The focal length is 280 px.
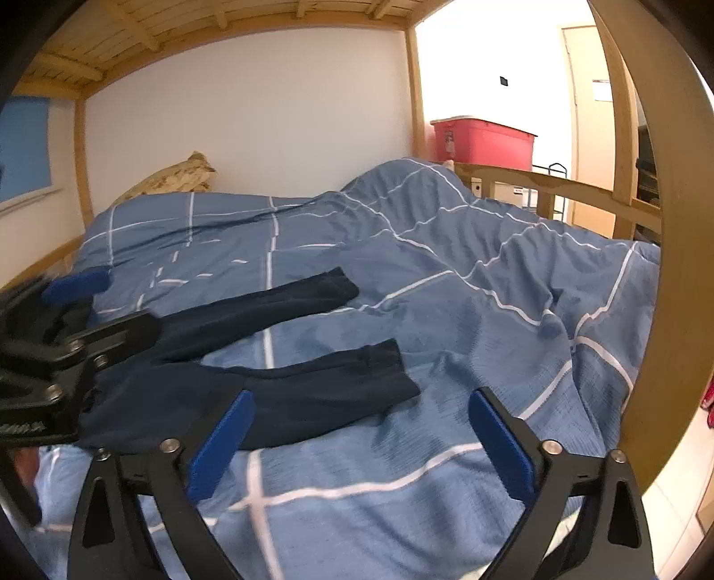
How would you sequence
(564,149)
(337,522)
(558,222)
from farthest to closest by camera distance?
1. (564,149)
2. (558,222)
3. (337,522)

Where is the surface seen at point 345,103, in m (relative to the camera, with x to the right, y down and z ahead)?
(-0.075, -1.017, 1.100)

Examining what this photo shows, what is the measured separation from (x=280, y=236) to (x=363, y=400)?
0.59 meters

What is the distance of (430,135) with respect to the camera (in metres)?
1.24

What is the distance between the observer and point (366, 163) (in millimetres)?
1268

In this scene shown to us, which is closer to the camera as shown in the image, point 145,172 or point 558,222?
point 558,222

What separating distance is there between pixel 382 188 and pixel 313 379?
93.1 centimetres

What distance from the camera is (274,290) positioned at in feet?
1.52

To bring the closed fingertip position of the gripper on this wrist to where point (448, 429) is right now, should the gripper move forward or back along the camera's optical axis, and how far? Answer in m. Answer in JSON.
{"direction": "forward", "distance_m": 0.052}

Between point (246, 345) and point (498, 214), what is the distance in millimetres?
732

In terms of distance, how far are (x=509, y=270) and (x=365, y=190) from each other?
790 mm

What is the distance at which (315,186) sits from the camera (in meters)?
1.25

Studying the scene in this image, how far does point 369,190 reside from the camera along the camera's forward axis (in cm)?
104.6

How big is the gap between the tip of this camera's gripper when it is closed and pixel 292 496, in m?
0.09

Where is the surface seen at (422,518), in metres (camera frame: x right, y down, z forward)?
(0.039, 0.132, 0.132)

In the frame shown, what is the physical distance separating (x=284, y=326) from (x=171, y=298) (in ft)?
1.07

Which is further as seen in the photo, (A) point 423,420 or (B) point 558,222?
(B) point 558,222

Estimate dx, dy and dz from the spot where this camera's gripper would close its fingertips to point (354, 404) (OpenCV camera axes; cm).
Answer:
(-0.6, 4.0, 7.8)

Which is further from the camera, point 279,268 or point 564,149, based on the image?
point 564,149

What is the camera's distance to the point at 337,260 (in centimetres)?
56.7

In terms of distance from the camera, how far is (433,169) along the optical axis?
0.94m

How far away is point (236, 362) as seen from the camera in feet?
1.03

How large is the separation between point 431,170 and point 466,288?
744 mm

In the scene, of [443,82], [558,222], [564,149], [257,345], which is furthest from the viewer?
[564,149]

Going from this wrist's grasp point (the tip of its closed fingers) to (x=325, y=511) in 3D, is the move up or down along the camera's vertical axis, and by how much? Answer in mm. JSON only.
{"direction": "down", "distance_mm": 85}

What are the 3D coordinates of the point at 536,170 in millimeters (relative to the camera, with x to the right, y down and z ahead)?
(1281, -992, 1515)

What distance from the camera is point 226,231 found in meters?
0.81
